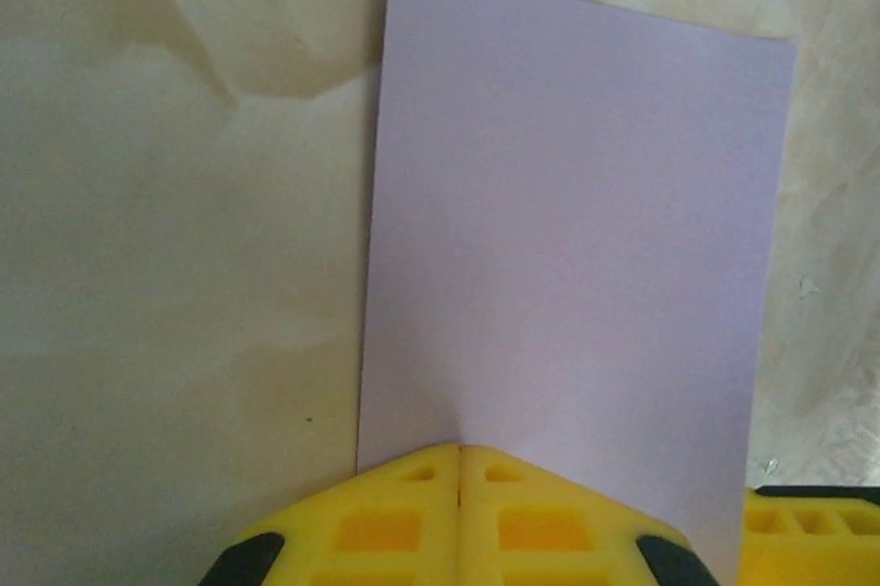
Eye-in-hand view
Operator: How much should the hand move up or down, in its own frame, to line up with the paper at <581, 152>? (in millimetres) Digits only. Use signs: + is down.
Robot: -49
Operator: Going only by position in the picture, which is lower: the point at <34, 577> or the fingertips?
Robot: the point at <34, 577>
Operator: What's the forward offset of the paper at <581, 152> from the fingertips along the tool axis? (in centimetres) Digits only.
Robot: 1.7
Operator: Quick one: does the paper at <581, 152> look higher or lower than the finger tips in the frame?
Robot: higher
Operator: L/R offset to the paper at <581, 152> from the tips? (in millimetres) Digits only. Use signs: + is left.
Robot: -19
